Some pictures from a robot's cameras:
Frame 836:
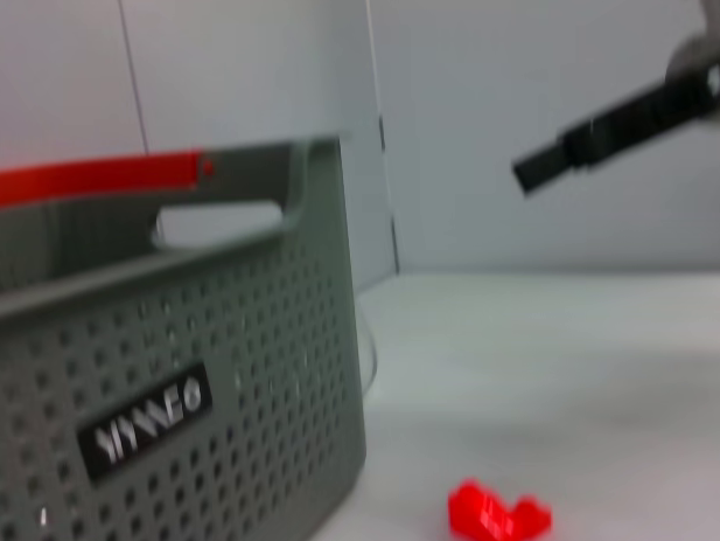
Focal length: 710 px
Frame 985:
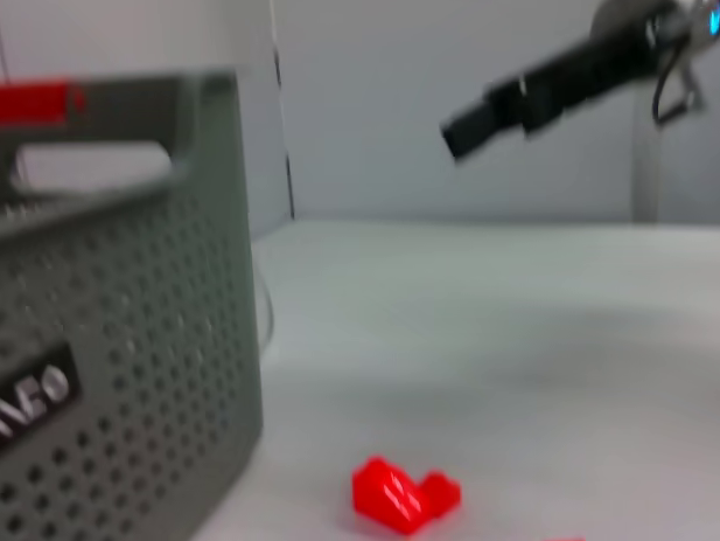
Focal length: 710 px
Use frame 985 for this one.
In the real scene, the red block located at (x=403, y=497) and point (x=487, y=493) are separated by 45 mm, point to point.
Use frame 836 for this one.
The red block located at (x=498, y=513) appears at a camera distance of 325 mm.
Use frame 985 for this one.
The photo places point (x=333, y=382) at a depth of 441 mm.
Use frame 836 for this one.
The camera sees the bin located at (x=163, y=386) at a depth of 252 mm.
